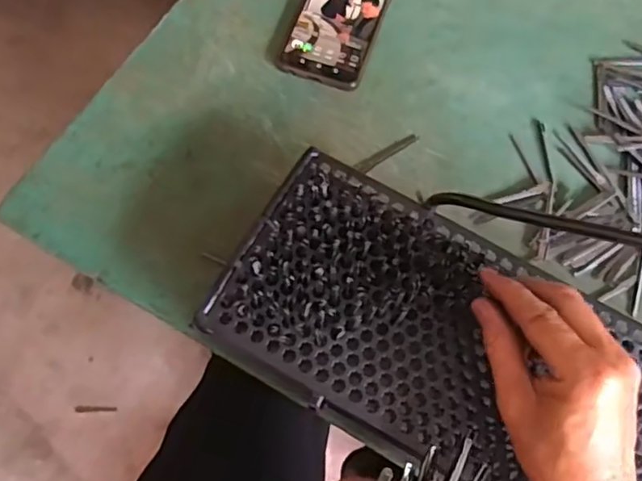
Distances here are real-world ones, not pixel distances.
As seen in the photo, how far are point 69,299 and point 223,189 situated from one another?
0.70 metres

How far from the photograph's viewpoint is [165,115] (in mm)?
499

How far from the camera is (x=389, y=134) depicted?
495mm

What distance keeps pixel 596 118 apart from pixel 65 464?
0.94 meters

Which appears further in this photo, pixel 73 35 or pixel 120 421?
pixel 73 35

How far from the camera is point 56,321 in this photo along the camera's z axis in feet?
3.48

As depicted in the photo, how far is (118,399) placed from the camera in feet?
3.40

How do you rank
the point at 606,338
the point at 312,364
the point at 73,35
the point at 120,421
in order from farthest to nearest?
the point at 73,35 → the point at 120,421 → the point at 312,364 → the point at 606,338

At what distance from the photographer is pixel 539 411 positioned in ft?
0.96

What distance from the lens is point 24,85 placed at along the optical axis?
1.30 meters

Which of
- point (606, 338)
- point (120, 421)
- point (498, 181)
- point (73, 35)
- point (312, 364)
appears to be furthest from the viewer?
point (73, 35)

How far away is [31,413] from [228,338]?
31.12 inches

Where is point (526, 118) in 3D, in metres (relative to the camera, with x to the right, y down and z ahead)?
(0.181, -0.107, 0.501)

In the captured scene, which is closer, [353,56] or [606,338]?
[606,338]

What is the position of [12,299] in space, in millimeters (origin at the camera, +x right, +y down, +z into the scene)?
(-542, 101, 1074)

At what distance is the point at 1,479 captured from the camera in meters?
1.00

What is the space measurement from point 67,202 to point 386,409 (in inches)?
11.66

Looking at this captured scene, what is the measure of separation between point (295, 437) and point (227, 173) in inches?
9.15

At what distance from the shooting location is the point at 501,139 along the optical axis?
1.623 ft

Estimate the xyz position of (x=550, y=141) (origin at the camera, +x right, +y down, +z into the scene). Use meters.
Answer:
(0.198, -0.086, 0.494)

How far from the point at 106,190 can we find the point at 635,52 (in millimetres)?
486

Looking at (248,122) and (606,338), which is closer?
(606,338)

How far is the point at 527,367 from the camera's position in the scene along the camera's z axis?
30.8cm
